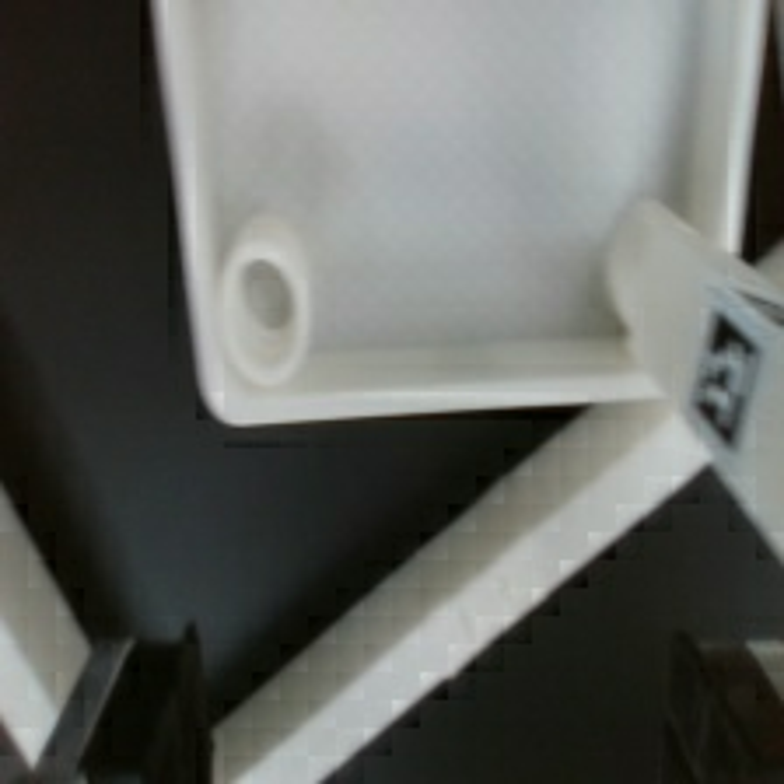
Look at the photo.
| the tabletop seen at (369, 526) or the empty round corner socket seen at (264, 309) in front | The empty round corner socket. |
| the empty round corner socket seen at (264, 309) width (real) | 3.2 centimetres. |
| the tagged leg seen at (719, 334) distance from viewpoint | 17.6 centimetres. |
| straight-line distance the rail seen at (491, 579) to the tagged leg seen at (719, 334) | 10.9 centimetres. |
